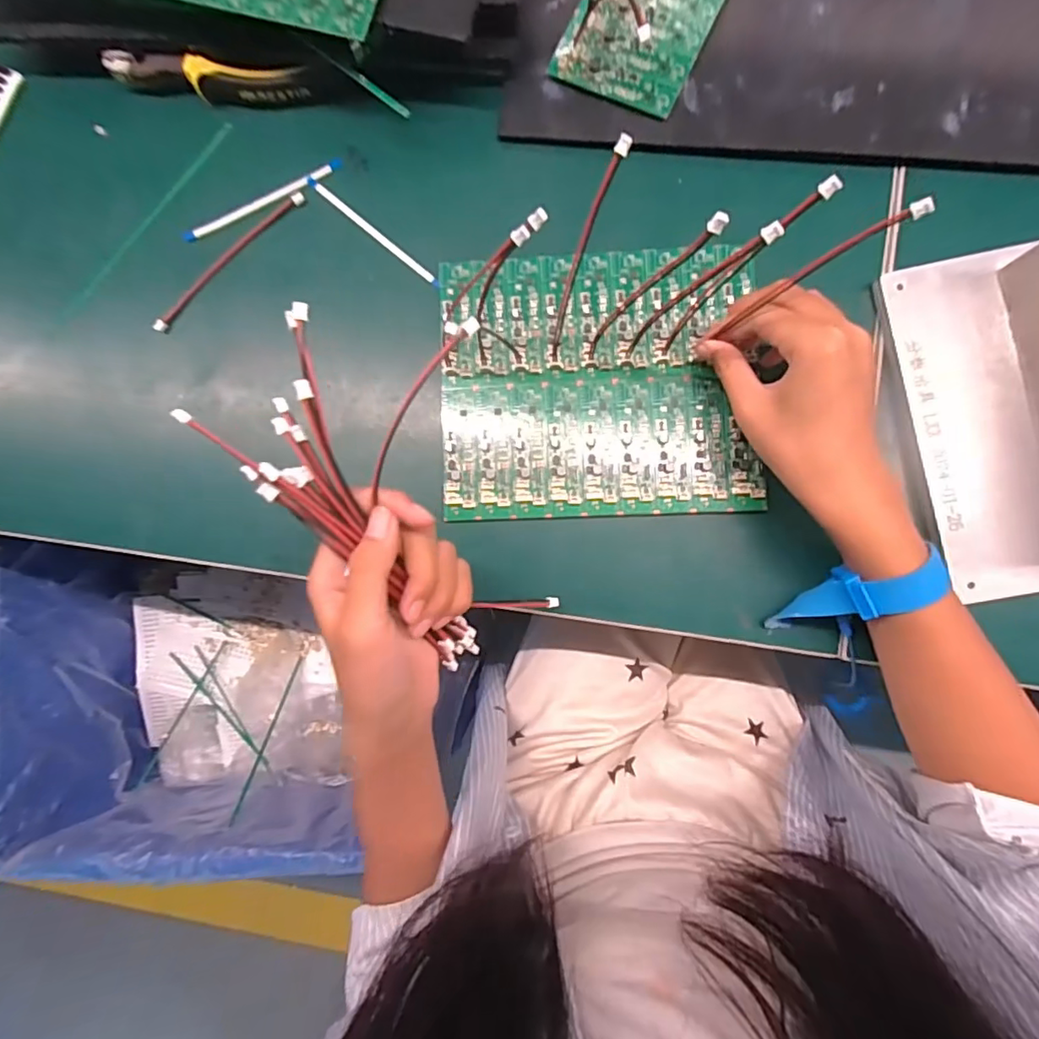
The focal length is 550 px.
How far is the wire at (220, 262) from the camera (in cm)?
37.5
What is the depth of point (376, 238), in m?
0.368
